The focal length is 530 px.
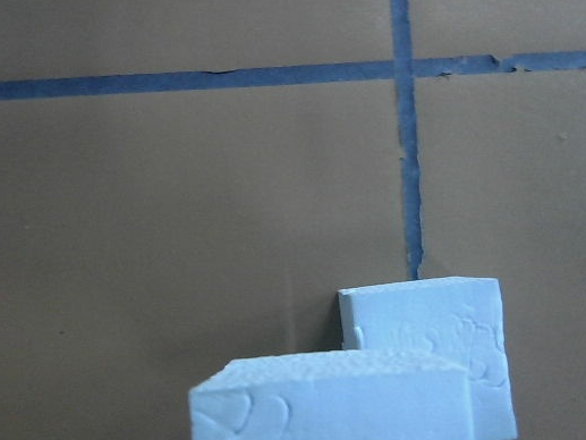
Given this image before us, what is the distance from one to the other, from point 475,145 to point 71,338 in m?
0.226

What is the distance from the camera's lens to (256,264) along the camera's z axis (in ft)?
0.873

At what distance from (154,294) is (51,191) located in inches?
2.93

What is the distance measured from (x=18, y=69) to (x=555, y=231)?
28.8cm

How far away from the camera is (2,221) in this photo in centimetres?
26.7

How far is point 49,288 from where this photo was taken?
265 millimetres

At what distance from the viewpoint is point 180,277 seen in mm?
266

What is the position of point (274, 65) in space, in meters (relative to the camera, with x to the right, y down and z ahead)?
(-0.009, -0.081, 0.274)

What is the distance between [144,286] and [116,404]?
0.193 feet

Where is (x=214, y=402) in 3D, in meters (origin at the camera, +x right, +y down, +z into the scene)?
(-0.019, 0.045, 0.131)

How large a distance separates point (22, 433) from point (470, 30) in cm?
30.5

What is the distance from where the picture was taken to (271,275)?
266 mm

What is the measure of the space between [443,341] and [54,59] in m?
0.234

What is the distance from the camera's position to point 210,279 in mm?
266

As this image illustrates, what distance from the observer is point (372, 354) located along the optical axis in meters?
0.168

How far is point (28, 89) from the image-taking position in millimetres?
272

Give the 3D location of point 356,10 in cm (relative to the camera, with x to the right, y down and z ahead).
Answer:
(3.3, -11.0, 27.6)

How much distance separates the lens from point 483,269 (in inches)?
10.48
